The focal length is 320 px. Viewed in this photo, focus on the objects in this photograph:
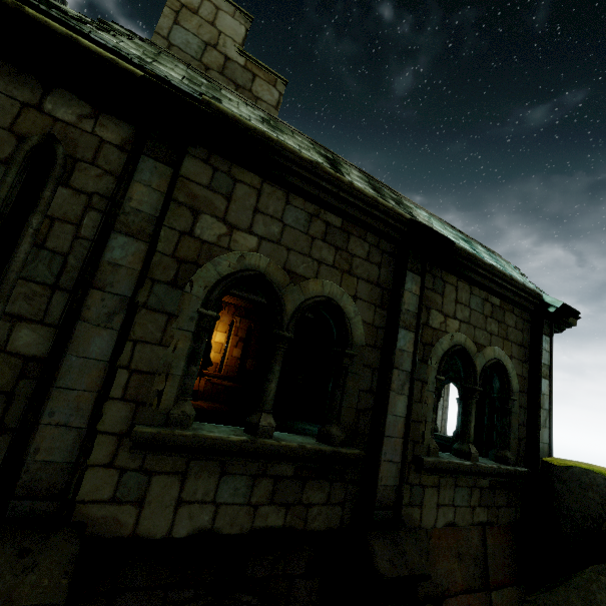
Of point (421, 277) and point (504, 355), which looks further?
point (504, 355)

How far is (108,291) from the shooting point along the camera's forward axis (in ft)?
10.0

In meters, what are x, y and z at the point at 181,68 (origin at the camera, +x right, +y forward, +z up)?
(-1.78, 4.75, 3.46)

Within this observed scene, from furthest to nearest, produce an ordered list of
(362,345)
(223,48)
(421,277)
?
(223,48), (421,277), (362,345)

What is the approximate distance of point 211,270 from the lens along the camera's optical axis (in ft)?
11.6

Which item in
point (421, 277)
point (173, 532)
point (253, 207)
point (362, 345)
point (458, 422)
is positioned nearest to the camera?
point (173, 532)

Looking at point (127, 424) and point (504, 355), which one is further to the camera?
point (504, 355)

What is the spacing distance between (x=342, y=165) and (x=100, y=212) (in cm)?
426

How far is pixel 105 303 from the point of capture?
9.93 ft

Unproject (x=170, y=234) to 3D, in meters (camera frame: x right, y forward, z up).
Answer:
(-1.38, 3.36, 0.71)

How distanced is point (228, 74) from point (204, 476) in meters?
6.24

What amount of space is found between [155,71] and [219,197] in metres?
1.56

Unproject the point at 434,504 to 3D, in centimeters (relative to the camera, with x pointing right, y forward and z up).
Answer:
(195, 475, -299)

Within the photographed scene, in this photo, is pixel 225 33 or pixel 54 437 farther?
pixel 225 33

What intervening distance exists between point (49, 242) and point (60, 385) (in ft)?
4.24

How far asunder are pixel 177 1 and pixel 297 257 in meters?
5.00

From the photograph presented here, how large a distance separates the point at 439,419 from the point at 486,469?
17.0m

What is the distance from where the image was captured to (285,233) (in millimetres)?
4036

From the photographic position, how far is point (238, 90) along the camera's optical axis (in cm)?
569

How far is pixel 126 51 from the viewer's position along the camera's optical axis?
377 cm

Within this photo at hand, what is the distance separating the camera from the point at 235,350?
51.6 feet

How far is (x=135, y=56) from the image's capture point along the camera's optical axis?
12.6 ft

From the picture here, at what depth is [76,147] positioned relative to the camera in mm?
3152
